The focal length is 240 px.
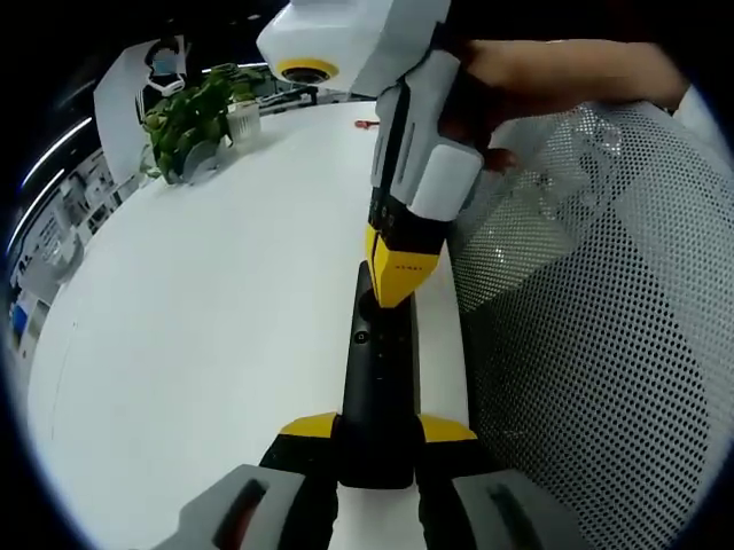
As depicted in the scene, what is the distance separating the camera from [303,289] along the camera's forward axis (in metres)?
0.190

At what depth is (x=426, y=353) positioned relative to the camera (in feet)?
0.499

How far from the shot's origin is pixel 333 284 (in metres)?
0.192

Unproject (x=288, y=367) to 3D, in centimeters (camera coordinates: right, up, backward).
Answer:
(-6.0, -5.0, -14.8)

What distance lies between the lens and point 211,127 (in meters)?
0.362

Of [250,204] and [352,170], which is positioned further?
[352,170]

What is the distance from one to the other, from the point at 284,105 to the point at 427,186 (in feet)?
7.025

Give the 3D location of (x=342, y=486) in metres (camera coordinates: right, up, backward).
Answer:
(-0.020, -0.107, -0.101)

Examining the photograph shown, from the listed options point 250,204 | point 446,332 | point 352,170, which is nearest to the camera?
point 446,332

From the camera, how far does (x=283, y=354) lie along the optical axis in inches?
6.04

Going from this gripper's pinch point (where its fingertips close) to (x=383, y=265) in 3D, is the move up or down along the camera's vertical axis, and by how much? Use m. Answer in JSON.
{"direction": "up", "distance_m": 0.063}

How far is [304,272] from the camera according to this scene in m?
0.202

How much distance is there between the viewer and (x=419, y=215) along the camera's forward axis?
88 mm

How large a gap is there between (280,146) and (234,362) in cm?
54.1

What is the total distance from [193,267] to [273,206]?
0.128 meters

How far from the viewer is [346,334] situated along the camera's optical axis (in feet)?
0.537

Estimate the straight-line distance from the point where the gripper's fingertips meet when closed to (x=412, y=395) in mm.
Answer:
22

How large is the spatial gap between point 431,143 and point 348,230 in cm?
17.8

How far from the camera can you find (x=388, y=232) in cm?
10.4

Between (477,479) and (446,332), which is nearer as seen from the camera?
(477,479)

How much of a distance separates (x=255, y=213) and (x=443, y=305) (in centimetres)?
25.4

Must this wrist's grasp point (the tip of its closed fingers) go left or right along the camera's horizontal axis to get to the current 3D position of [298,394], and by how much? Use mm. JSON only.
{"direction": "left", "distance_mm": 48}

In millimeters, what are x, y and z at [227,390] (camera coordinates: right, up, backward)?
(-105, -68, -134)

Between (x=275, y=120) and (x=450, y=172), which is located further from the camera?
(x=275, y=120)

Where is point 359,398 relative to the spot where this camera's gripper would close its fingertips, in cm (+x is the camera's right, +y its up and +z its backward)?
(-0.8, -0.8, -0.1)

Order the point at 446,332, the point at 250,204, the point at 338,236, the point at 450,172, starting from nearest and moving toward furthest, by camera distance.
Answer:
the point at 450,172, the point at 446,332, the point at 338,236, the point at 250,204
